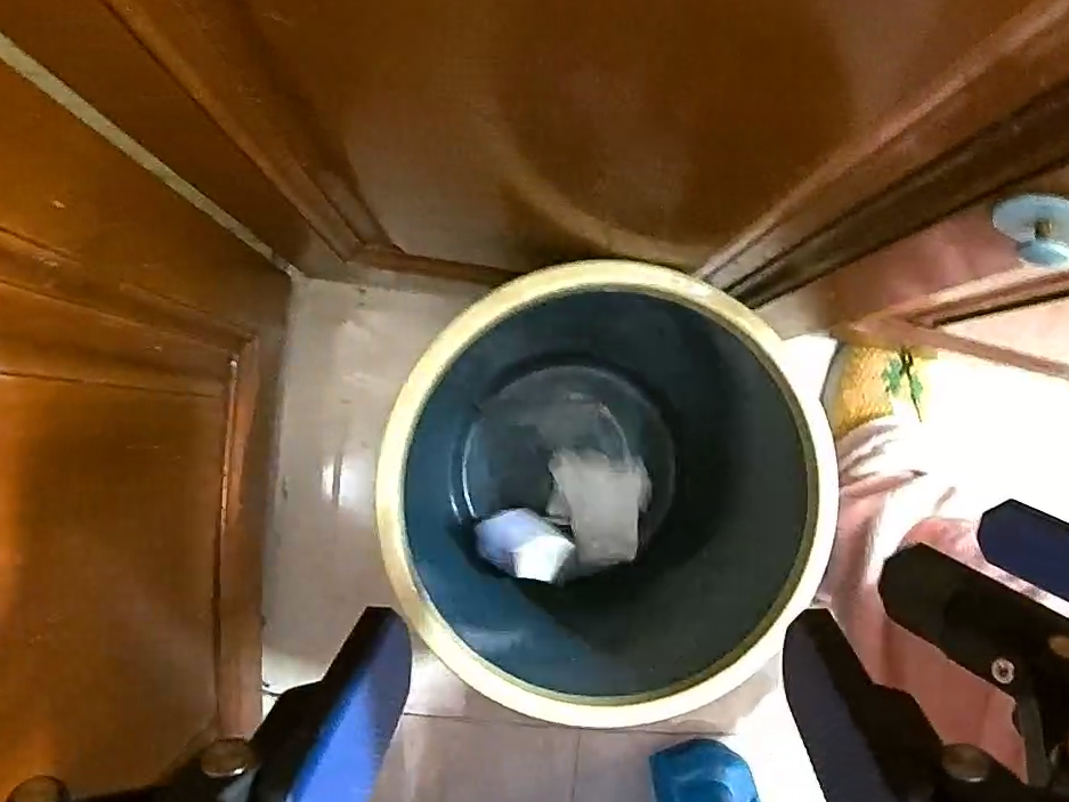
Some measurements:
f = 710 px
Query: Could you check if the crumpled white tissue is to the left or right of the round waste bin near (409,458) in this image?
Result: right
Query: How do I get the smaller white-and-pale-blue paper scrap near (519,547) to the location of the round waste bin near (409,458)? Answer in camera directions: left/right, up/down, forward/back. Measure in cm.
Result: left 4.1; up 6.8; back 16.1
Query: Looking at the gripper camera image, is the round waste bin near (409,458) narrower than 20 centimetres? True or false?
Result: False
